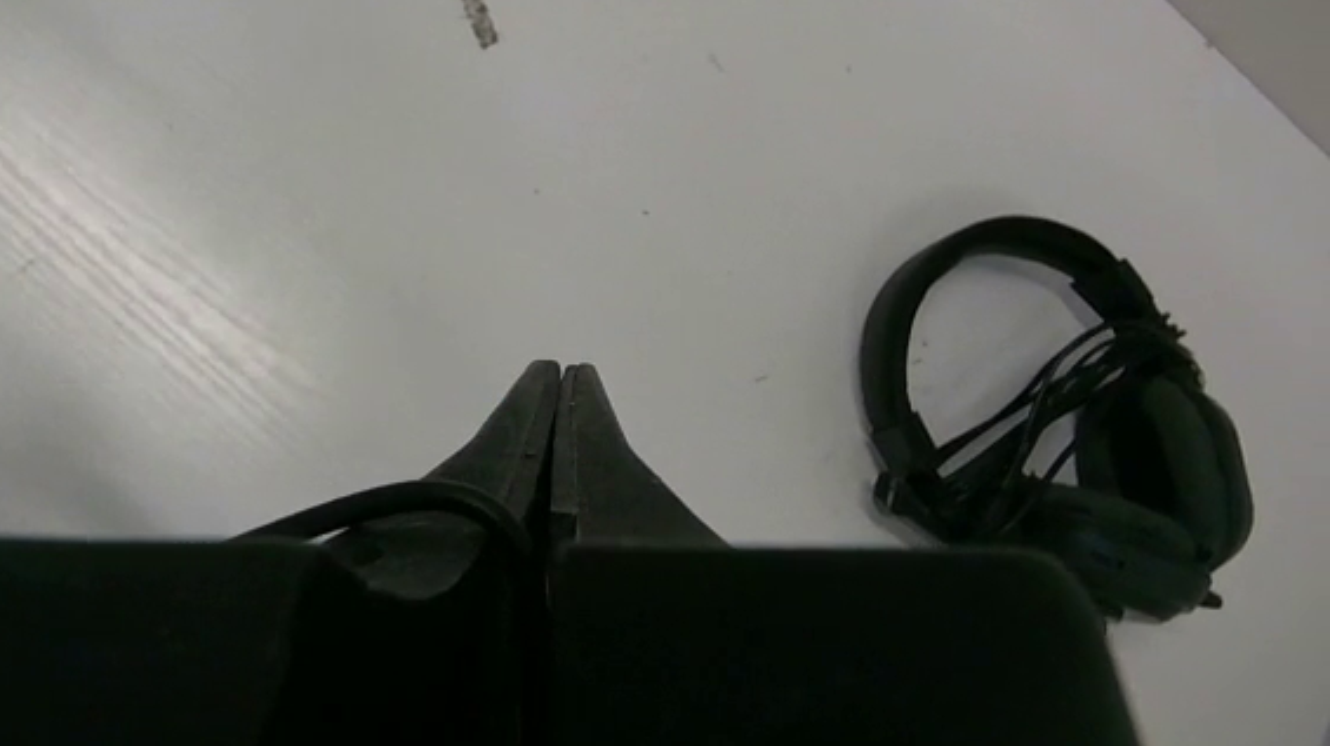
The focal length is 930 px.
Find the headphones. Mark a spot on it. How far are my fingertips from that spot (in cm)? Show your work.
Where the fingertips would meet: at (561, 383), depth: about 14.9 cm
Headphones: at (1154, 516), depth: about 37.6 cm
Ahead = object depth - fingertip depth = 37.6 - 14.9 = 22.7 cm
Right of the fingertips: about 23.5 cm
Down from the fingertips: about 8.5 cm
Distance = sqrt(ahead^2 + right^2 + down^2) = sqrt(22.7^2 + 23.5^2 + 8.5^2) = 33.8 cm
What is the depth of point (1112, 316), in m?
0.44
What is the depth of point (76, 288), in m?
0.34
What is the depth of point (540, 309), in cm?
39.0
